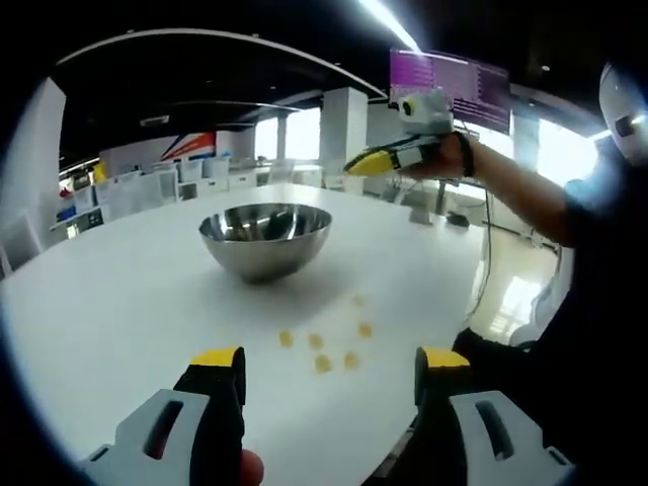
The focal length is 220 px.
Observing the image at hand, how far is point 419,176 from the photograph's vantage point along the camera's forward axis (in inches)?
11.56

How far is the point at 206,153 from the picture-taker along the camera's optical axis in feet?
19.30

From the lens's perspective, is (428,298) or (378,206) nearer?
(428,298)

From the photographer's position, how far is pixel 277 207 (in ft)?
1.27

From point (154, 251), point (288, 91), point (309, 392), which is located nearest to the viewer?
point (309, 392)

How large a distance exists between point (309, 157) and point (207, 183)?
12.582 feet

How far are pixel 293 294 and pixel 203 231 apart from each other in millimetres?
154

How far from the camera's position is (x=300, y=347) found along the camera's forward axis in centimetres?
20.0

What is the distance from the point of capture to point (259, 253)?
23.0 centimetres

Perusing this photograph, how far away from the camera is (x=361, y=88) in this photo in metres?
3.80

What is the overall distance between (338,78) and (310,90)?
95.2cm

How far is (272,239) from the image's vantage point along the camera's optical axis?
1.185 feet

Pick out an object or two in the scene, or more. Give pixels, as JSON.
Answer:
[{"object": "bowl", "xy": [266, 238]}, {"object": "tabletop", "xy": [122, 304]}]

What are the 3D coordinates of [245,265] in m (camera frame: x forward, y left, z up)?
(0.241, 0.101, -0.022)

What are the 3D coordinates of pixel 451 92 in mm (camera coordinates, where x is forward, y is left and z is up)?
(648, -531, 680)

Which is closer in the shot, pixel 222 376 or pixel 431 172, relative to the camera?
pixel 222 376

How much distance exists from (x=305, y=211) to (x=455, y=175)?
266 mm

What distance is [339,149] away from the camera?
4175mm
